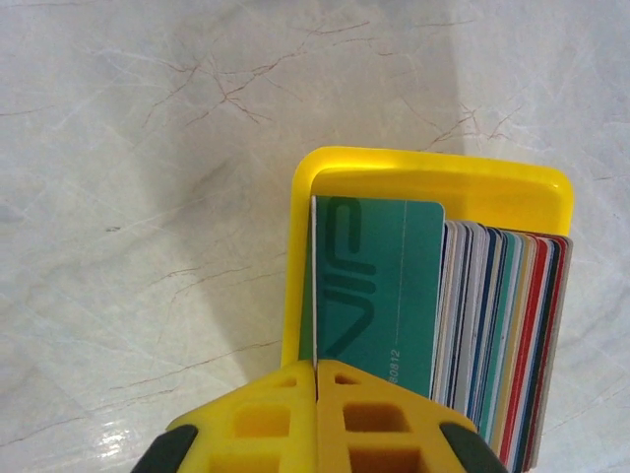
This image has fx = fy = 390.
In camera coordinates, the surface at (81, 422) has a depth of 13.8 centimeters.
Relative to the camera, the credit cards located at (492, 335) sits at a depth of 11.5 centimeters.
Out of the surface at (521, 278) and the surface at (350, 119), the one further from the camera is the surface at (350, 119).
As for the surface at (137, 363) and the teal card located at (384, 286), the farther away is the surface at (137, 363).
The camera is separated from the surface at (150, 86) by 12.5 centimeters.
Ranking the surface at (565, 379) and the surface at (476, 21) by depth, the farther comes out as the surface at (565, 379).
